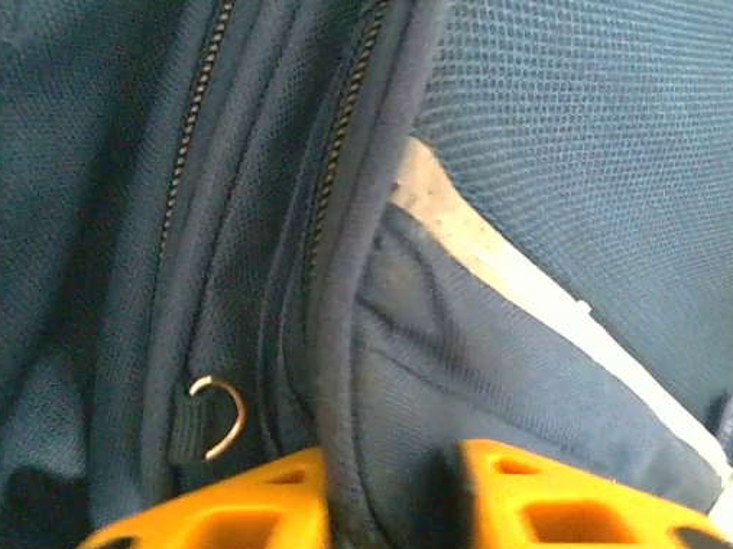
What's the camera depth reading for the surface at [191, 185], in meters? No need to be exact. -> Somewhere near 0.09m.
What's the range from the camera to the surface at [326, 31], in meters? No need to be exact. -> 0.08m from the camera.
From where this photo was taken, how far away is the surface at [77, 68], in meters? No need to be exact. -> Depth: 0.09m.
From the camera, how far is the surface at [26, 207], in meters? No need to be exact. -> About 0.09m from the camera.
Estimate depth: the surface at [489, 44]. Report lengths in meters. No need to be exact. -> Its depth is about 0.08m.
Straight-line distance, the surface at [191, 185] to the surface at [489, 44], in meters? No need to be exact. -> 0.05m
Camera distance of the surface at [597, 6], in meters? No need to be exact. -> Maybe 0.09m.
